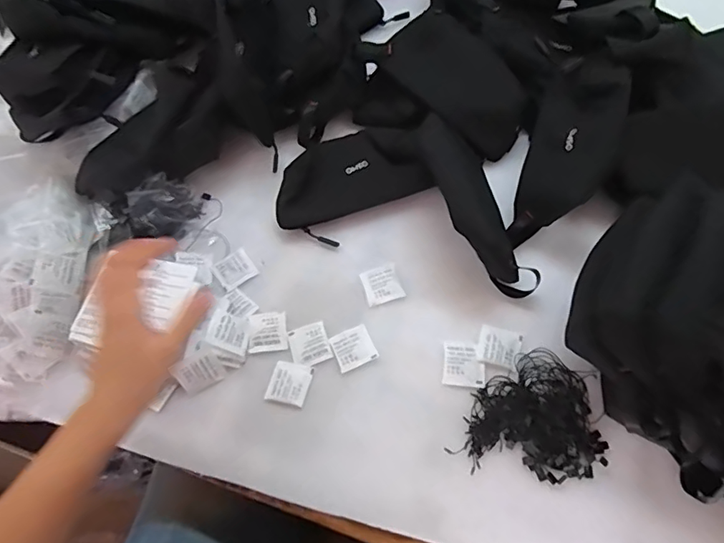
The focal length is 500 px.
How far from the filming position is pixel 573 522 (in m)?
0.417

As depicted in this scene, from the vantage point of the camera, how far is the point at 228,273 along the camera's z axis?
1.823ft

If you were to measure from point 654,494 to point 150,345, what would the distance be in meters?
0.442

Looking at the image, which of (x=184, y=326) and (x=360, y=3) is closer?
(x=184, y=326)

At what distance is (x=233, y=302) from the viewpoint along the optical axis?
1.748 ft

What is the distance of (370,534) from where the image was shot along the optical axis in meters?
0.430

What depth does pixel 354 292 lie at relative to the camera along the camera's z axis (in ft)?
1.726

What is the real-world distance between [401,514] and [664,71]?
19.86 inches

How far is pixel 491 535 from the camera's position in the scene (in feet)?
1.383

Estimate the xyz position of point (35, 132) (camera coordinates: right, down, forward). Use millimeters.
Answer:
(-358, -152, 573)

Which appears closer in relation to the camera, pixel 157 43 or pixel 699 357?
pixel 699 357

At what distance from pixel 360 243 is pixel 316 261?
2.09 inches

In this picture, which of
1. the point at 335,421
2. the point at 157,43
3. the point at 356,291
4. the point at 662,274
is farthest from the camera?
the point at 157,43

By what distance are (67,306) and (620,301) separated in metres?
0.530

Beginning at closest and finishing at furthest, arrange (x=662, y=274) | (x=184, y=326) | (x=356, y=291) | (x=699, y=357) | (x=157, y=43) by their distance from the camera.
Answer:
1. (x=699, y=357)
2. (x=662, y=274)
3. (x=184, y=326)
4. (x=356, y=291)
5. (x=157, y=43)

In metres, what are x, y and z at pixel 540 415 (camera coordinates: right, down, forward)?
(0.163, 0.131, 0.446)

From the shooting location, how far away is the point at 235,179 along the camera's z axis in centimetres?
61.0

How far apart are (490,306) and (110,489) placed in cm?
56.0

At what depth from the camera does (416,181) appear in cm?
56.4

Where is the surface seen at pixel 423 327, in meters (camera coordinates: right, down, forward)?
(0.063, 0.057, 0.499)

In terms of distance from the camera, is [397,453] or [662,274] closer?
[662,274]

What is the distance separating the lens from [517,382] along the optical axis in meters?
0.462

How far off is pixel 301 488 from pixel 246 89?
1.396ft
